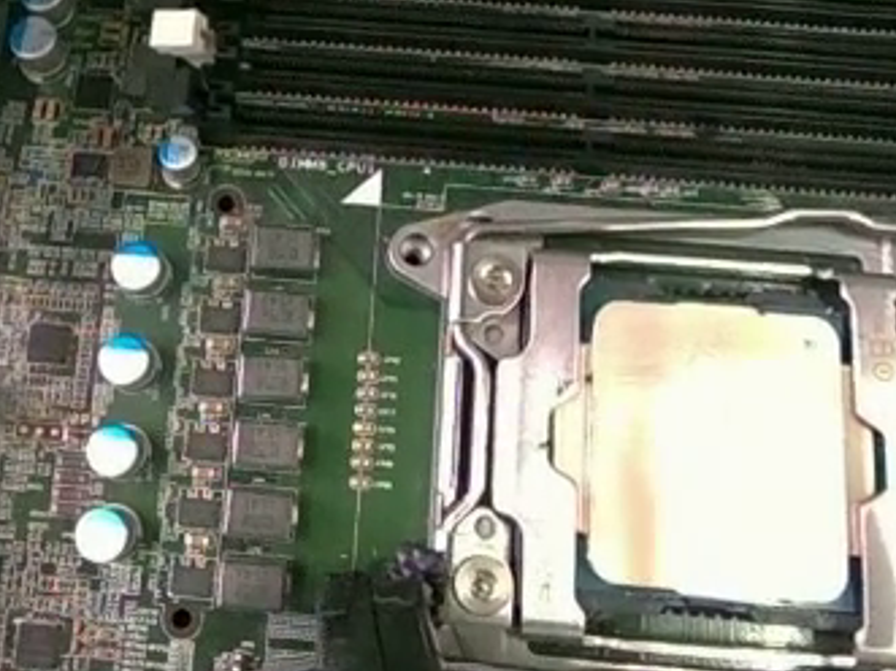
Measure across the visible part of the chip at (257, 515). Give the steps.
Actual span ≈ 1.1 cm
Edges: (226, 515), (296, 515)
Span in the image = 296 − 226 = 70 px
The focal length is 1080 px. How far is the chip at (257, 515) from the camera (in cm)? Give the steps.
Distance = focal length × actual span / span in the image = 1080 × 1.1 / 70 = 17.0 cm
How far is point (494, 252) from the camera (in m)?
0.17
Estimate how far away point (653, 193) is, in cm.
18.0
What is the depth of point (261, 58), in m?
0.18
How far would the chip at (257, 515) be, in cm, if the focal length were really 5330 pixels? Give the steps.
Distance = focal length × actual span / span in the image = 5330 × 1.1 / 70 = 83.8 cm
